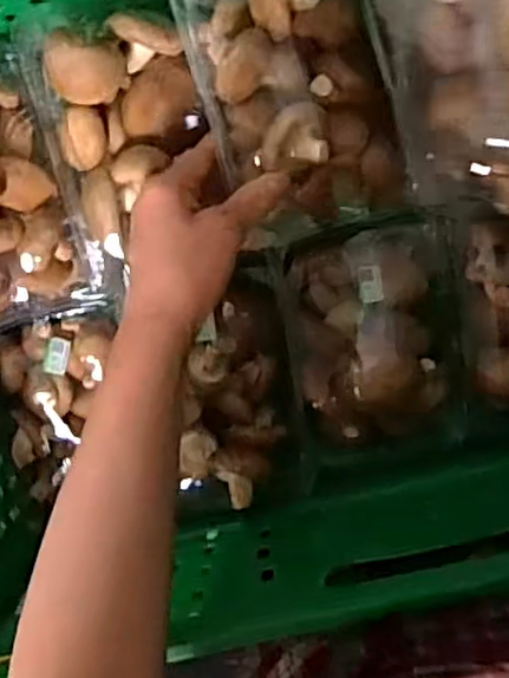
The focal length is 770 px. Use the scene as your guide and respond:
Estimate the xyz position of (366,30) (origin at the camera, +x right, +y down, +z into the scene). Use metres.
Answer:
(0.069, -0.189, 0.470)

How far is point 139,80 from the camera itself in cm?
46.1

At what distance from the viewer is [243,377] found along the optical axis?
22.52 inches

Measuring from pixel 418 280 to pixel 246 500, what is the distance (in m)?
0.201

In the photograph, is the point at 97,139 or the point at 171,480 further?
the point at 97,139

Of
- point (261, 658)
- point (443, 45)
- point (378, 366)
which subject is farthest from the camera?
point (261, 658)

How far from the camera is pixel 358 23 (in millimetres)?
471

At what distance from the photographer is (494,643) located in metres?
0.474

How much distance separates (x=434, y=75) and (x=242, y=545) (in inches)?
12.79

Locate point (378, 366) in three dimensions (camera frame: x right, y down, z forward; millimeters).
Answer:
(84, 19, 535)

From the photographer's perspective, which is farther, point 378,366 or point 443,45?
point 378,366

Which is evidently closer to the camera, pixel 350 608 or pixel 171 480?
pixel 171 480

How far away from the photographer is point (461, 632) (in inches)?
19.23

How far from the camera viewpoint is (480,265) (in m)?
0.536

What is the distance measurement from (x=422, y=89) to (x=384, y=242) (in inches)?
5.11

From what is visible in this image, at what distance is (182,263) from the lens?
0.397 metres

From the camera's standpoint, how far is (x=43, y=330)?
552mm

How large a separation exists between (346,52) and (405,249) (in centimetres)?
15.1

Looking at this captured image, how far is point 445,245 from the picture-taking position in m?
0.536

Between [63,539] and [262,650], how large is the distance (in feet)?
1.143

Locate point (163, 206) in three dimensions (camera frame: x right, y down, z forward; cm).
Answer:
(-4.9, -7.1, 40.8)

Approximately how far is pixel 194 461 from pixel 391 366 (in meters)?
0.160

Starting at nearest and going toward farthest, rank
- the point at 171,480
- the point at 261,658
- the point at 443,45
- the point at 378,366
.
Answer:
1. the point at 171,480
2. the point at 443,45
3. the point at 378,366
4. the point at 261,658
